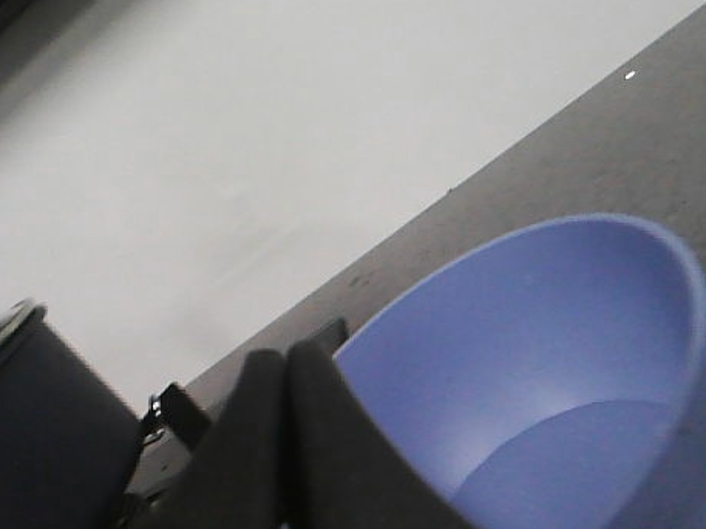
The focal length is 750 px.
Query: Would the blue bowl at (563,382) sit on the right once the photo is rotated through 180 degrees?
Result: no
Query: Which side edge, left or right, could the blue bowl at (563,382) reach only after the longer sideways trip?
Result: left
